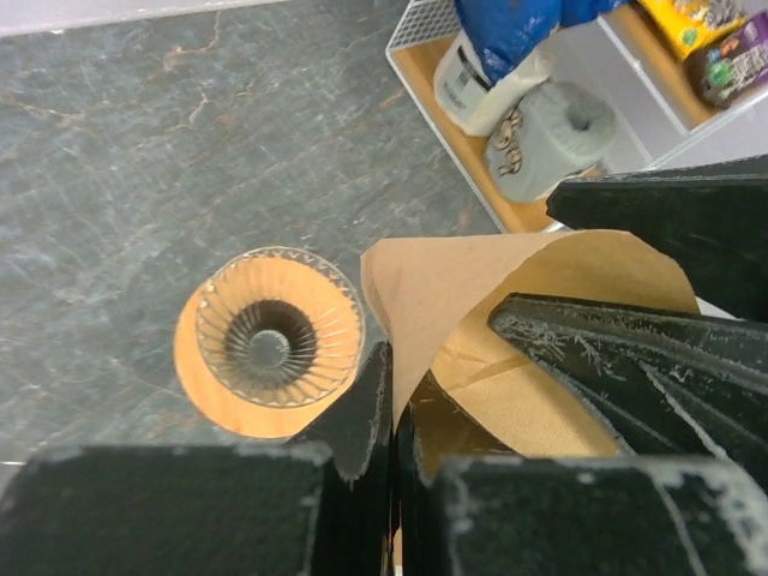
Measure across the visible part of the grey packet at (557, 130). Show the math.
Actual span ≈ 14.7 cm
Edges: (490, 174), (603, 101)
Apparent span = √((603 - 490)² + (174 - 101)²) = 135 px
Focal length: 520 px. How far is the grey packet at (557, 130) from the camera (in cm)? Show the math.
Depth = focal length · actual span / apparent span = 520 · 14.7 / 135 = 56.6 cm
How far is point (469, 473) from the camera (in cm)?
3.3
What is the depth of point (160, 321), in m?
0.456
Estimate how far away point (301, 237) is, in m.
0.531
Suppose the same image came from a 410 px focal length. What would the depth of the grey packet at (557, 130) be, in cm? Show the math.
Depth = focal length · actual span / apparent span = 410 · 14.7 / 135 = 44.6 cm
